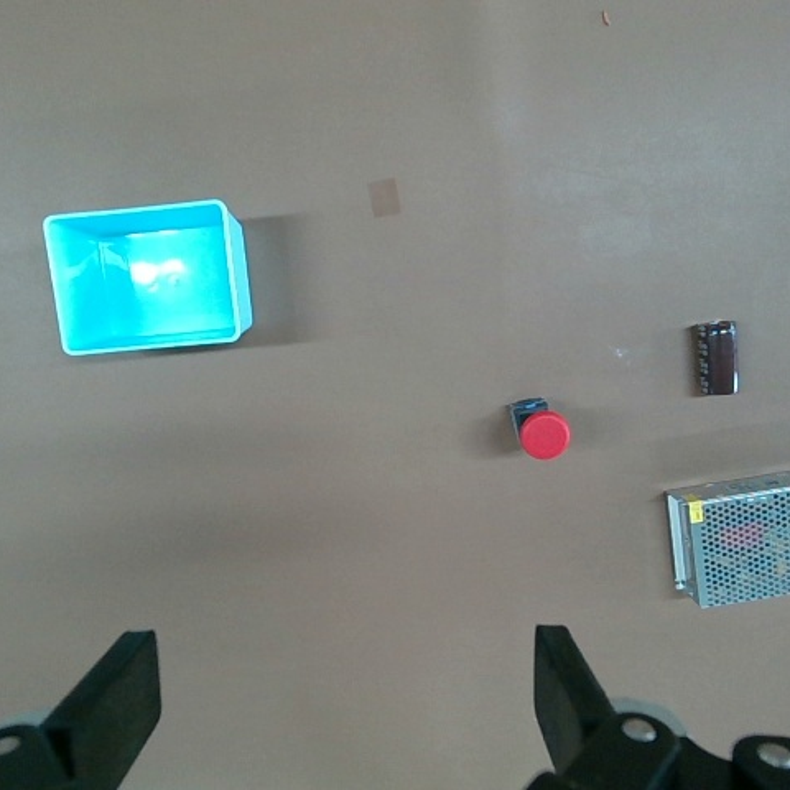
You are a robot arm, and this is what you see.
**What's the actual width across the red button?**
38 mm

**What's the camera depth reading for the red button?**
498 mm

